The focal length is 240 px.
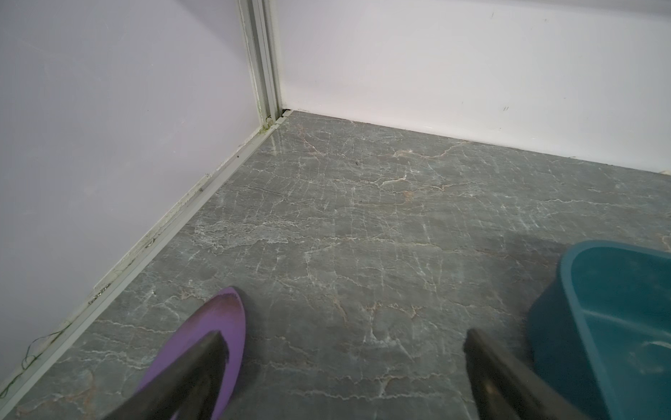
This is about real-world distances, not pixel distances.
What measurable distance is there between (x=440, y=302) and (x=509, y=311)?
5.5 cm

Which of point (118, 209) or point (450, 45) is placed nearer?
point (118, 209)

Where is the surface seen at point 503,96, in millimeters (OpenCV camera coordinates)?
(257, -161, 361)

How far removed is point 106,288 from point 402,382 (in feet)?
0.981

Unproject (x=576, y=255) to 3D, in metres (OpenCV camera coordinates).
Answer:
(0.157, 0.027, 0.154)

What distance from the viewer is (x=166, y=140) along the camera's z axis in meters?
0.293

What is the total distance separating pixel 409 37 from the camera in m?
0.353

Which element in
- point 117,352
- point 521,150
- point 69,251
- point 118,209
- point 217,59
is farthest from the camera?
point 521,150

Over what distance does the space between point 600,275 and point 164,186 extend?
16.88 inches

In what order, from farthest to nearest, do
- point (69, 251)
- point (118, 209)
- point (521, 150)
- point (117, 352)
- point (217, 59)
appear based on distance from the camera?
point (521, 150) → point (217, 59) → point (118, 209) → point (69, 251) → point (117, 352)

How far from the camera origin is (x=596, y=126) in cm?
34.8

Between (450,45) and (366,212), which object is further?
(450,45)

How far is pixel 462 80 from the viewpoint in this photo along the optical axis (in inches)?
14.32

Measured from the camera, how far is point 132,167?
263 mm

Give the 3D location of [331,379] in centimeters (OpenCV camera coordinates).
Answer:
(-0.2, 10.7, 16.6)

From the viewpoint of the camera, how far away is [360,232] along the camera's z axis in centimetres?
25.2

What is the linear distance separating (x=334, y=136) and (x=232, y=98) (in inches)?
6.61

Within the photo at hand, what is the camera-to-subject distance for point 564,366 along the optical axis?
13.3 cm

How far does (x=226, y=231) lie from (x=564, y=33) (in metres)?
0.472

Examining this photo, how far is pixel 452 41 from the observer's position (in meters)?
0.340

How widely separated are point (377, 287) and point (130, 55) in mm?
313

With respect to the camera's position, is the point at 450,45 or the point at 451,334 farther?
the point at 450,45

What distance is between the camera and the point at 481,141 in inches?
15.17
